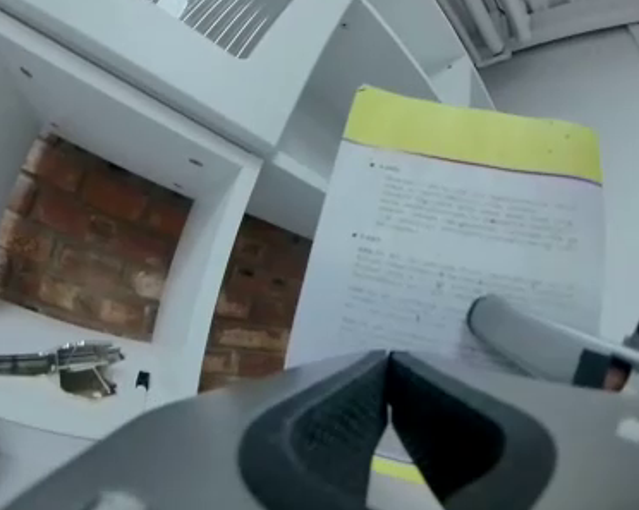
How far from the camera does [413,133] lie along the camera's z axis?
15.1cm

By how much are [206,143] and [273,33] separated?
128 millimetres

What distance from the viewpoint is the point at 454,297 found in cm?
13.7

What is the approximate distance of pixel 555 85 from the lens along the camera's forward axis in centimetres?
77.6

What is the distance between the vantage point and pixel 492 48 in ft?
2.916

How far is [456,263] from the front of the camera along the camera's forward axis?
139mm

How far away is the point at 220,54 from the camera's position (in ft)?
0.588

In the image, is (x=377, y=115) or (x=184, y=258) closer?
(x=377, y=115)

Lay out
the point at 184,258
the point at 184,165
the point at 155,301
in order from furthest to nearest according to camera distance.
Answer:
1. the point at 155,301
2. the point at 184,258
3. the point at 184,165

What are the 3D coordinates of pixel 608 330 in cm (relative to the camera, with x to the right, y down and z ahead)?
(92.3, 29.7, 52.1)

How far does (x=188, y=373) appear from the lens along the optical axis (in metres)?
0.203

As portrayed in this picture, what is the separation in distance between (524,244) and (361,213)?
0.104 m

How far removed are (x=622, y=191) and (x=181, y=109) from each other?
4.163ft

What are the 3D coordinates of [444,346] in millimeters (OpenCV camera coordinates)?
(70, 55, 136)

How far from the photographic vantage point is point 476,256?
13.4 cm

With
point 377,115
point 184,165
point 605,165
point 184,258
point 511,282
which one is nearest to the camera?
point 511,282

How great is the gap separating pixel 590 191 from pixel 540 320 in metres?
0.101

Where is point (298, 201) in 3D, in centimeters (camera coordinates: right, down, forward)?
(-2.9, -6.8, 33.2)

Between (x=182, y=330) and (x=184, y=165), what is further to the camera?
(x=184, y=165)

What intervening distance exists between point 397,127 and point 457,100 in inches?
23.19

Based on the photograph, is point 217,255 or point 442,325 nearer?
point 442,325

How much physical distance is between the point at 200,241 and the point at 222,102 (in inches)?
5.30

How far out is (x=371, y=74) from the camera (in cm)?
43.0
